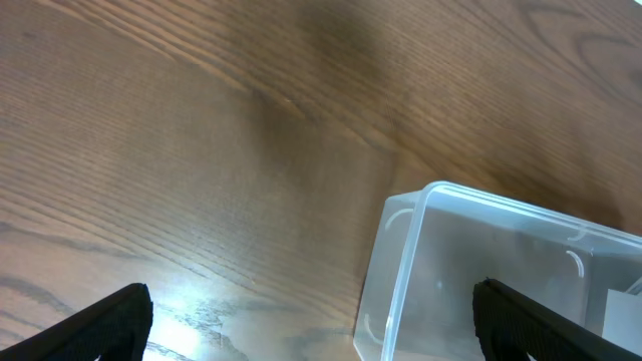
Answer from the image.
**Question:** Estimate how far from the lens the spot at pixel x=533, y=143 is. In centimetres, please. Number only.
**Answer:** 40.0

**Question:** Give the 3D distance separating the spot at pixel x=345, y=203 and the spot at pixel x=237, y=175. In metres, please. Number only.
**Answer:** 0.112

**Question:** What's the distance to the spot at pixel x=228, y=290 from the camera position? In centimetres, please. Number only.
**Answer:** 30.7

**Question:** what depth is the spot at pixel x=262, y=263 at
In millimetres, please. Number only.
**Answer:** 316

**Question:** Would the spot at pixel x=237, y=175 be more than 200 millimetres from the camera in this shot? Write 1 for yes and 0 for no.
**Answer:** 1

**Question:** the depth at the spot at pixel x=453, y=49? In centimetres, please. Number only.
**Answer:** 38.0

